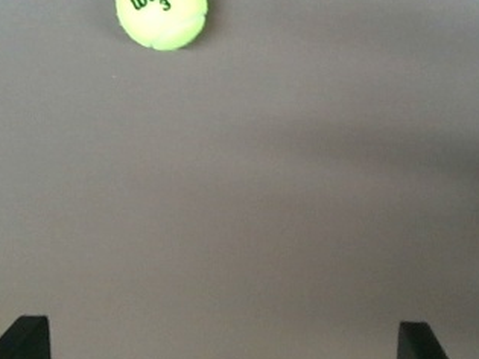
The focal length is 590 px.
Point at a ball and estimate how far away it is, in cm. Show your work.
Pixel: (160, 2)
Edge pixels: (116, 4), (206, 4)
Span in the image = 206 − 116 = 90 px
True span ≈ 6.7 cm
Distance = focal length × true span / span in the image = 590 × 6.7 / 90 = 43.9 cm
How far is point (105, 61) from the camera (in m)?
0.50
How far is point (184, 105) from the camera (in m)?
0.52
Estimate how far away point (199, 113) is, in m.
0.52
